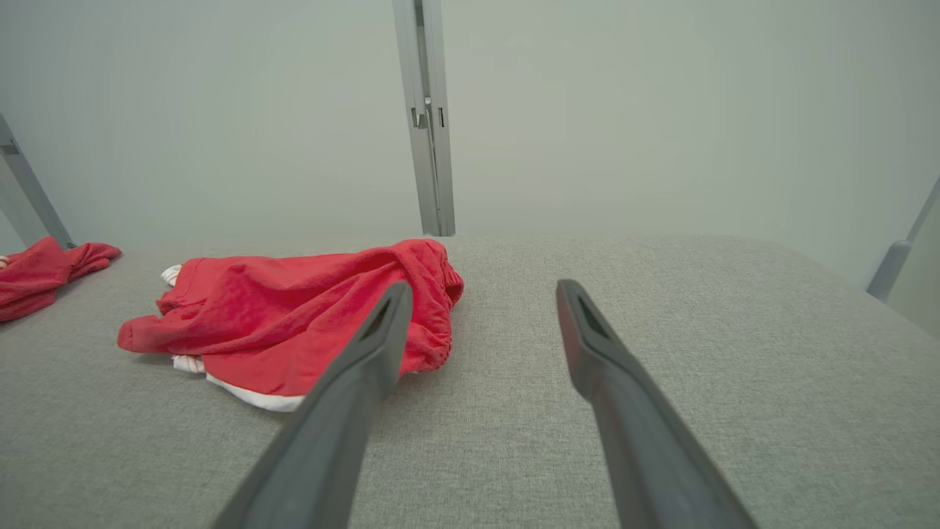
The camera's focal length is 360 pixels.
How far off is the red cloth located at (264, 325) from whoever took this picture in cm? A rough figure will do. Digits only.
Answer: 28
